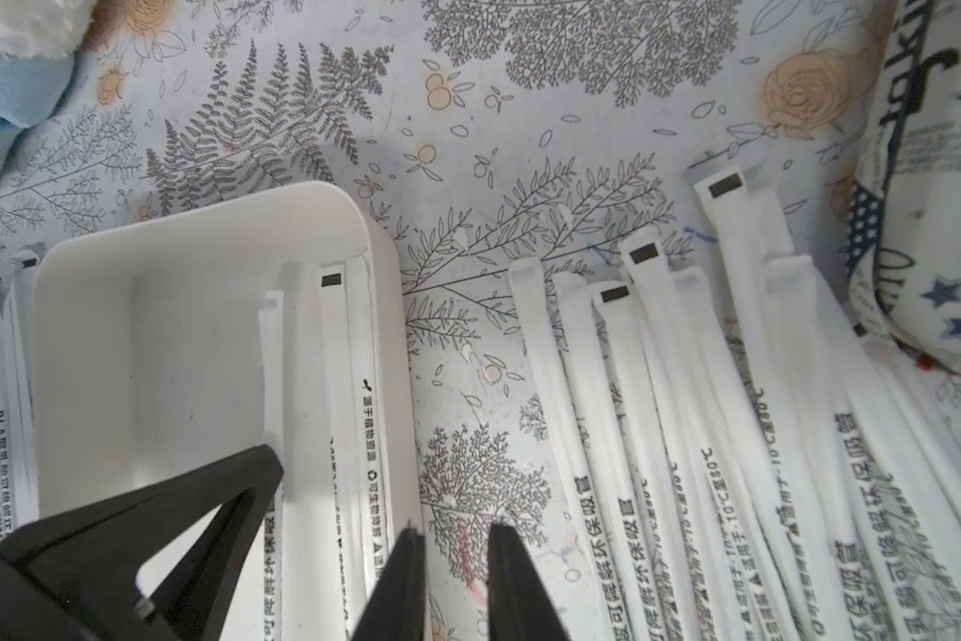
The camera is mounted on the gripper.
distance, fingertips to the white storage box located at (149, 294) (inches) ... 9
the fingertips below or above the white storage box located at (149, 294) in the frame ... below
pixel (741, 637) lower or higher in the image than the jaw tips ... lower
